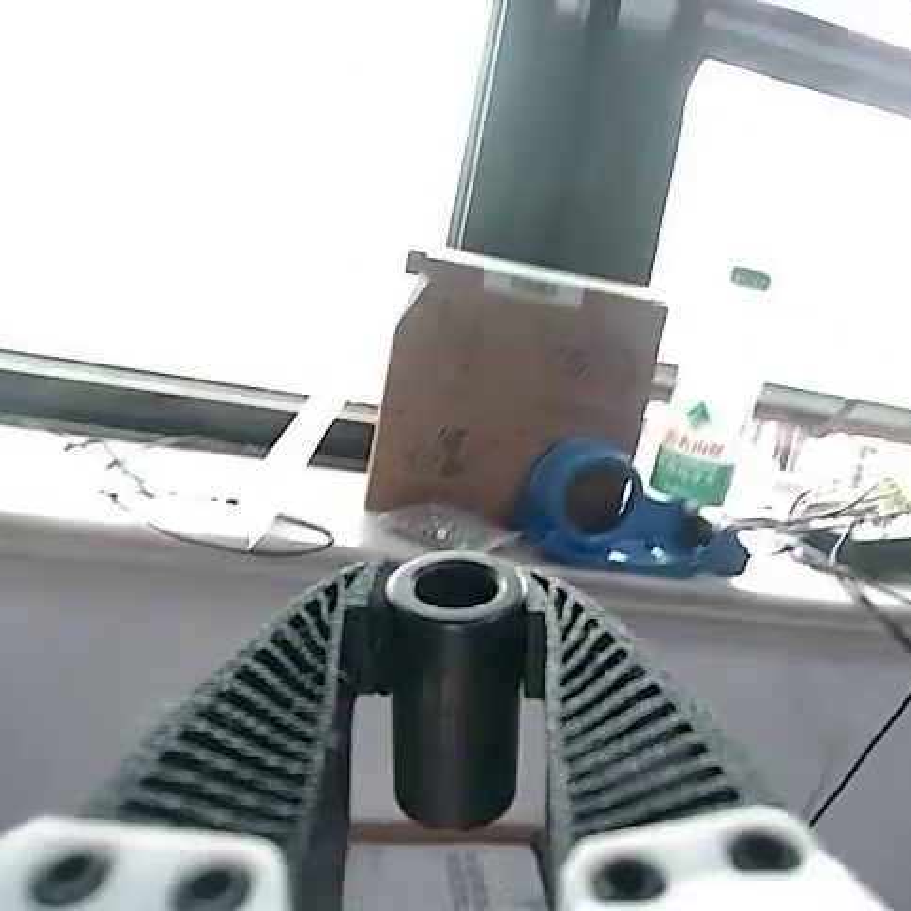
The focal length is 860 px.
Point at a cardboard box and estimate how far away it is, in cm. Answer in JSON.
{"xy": [515, 359], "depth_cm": 63.6}
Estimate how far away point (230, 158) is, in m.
0.827
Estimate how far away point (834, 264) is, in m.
0.954
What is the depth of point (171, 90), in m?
0.802
